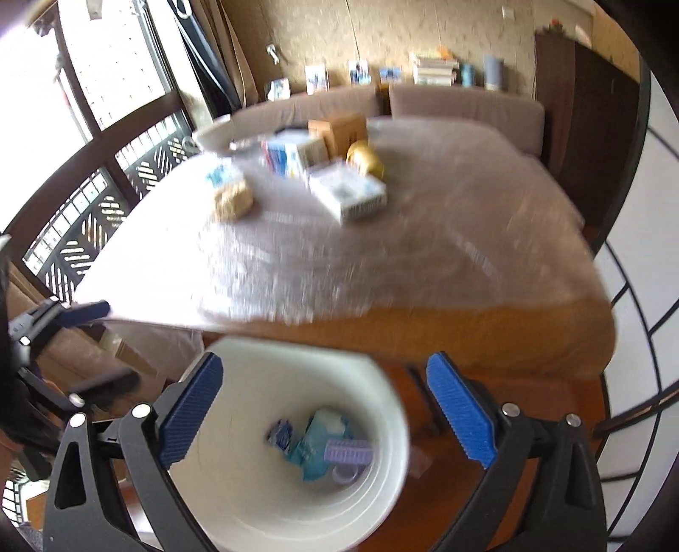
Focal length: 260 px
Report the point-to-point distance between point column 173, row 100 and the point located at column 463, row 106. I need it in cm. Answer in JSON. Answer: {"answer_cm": 167.2}
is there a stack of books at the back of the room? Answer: Yes, by the back wall
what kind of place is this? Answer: A room in a home, by a window
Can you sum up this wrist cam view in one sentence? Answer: A gripper with blue finger pads is over a white bin holding a few bits of packaging, next to a plastic-covered table with boxes and other small items on it.
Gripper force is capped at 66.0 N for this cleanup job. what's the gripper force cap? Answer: 66.0 N
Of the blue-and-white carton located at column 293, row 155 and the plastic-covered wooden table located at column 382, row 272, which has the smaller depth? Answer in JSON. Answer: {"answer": "plastic-covered wooden table"}
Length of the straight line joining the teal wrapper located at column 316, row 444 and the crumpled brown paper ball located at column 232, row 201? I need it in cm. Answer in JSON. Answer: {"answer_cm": 38.3}
